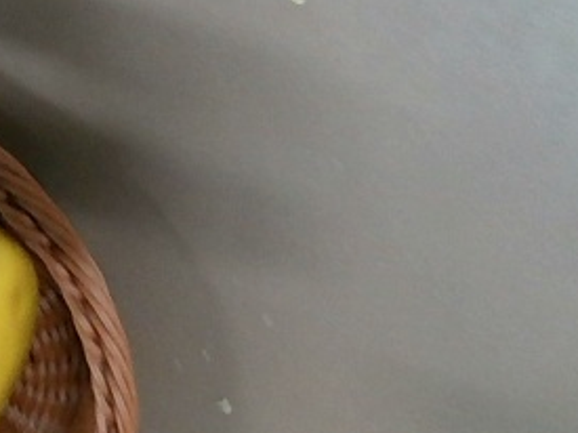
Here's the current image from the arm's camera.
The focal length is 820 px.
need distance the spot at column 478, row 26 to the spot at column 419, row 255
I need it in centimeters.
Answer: About 9.3 cm.
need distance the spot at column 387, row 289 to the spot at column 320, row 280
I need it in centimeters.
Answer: About 2.8 cm.
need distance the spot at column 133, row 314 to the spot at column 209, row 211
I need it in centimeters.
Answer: About 6.0 cm.
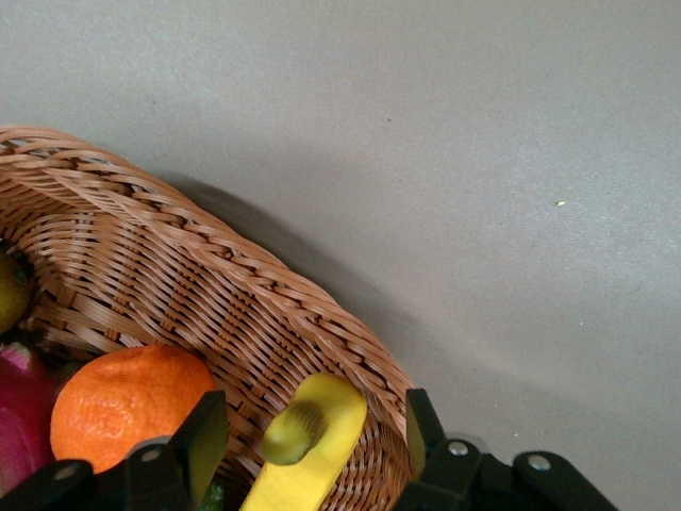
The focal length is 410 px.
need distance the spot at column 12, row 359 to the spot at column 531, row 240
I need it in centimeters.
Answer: About 28.0 cm.
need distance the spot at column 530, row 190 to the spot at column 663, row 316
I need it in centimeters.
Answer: About 9.9 cm.
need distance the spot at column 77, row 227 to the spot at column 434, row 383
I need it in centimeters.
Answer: About 22.4 cm.
